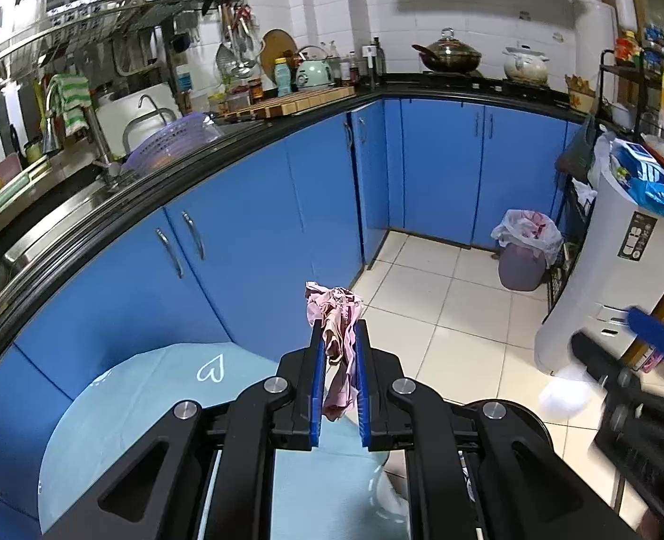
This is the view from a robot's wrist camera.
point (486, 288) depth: 1.194 metres
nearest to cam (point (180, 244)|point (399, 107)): Point (180, 244)
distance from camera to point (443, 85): 1.137 metres
